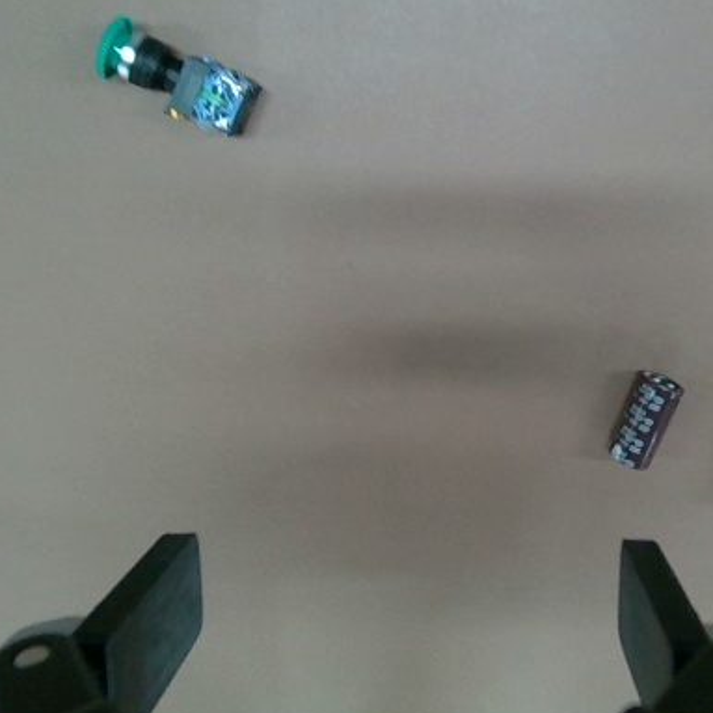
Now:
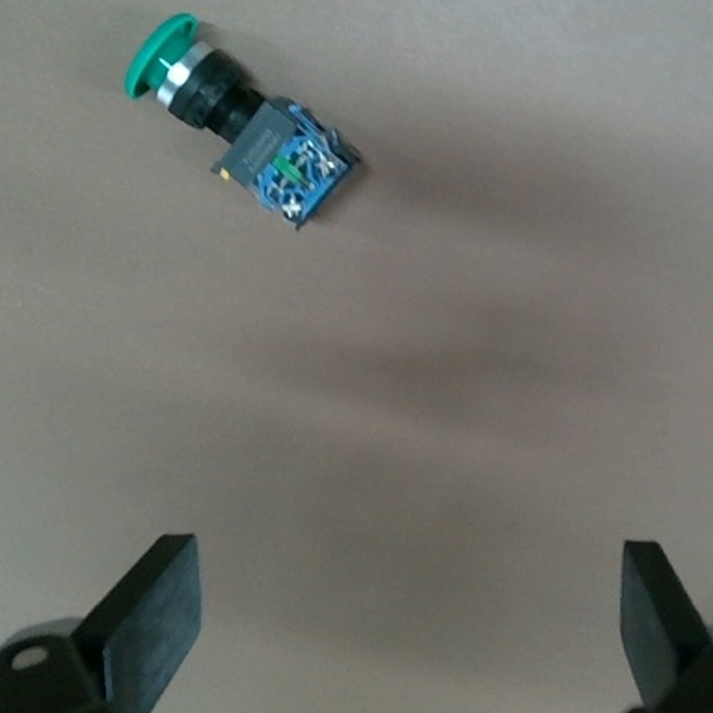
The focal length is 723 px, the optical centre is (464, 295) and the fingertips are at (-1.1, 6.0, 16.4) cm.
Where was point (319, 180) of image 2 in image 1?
[233, 100]
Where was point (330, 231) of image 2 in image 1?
[255, 138]
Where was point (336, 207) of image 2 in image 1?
[254, 121]
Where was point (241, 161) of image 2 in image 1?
[181, 100]
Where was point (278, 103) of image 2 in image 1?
[195, 58]
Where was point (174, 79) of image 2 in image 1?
[126, 58]
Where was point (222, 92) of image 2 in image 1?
[158, 59]
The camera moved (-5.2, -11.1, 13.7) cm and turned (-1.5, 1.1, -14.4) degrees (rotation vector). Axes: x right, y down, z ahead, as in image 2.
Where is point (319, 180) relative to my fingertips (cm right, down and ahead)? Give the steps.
In image 1: (233, 100)
Lens distortion: small
With the camera's turn undone = (233, 100) rotated by (1.5, -1.1, 14.4) degrees = (275, 25)
Disparity in y = 25 − 180 = -155 px
Pixels from centre = 25 − 295 = -270 px
Depth = (focal length × move down − pixels from centre × move ahead) ÷ disparity = (723 × (-11.1) − (-270) × 13.7) ÷ (-155) = (-8025.3 − (-3699)) ÷ (-155) = -4326.3 ÷ (-155) = 27.9 cm
Right of the camera = (x − centre x) × depth ÷ focal length = (319 − 464) × 27.9 ÷ 723 = -5.6 cm
Down from the camera = (y − centre y) × depth ÷ focal length = (180 − 295) × 27.9 ÷ 723 = -4.4 cm
From the fingertips = (right, down, depth) − fingertips = (-5.6, -4.4, 27.9) − (-1.1, 6.0, 16.4) = (-4.5, -10.4, 11.5) cm
Would closing now pinch that exact spot? no
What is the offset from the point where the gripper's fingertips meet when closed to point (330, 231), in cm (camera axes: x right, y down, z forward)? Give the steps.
In image 1: (255, 138)
Lens distortion: small
With the camera's turn undone = (255, 138) rotated by (1.5, -1.1, 14.4) degrees = (287, 68)
Disparity in y = 68 − 231 = -163 px
Pixels from centre = 68 − 295 = -227 px
Depth = (focal length × move down − pixels from centre × move ahead) ÷ disparity = (723 × (-11.1) − (-227) × 13.7) ÷ (-163) = (-8025.3 − (-3109.9)) ÷ (-163) = -4915.4 ÷ (-163) = 30.2 cm
Right of the camera = (x − centre x) × depth ÷ focal length = (330 − 464) × 30.2 ÷ 723 = -5.6 cm
Down from the camera = (y − centre y) × depth ÷ focal length = (231 − 295) × 30.2 ÷ 723 = -2.7 cm
From the fingertips = (right, down, depth) − fingertips = (-5.6, -2.7, 30.2) − (-1.1, 6.0, 16.4) = (-4.5, -8.7, 13.8) cm
Would closing now pinch that exact spot? no
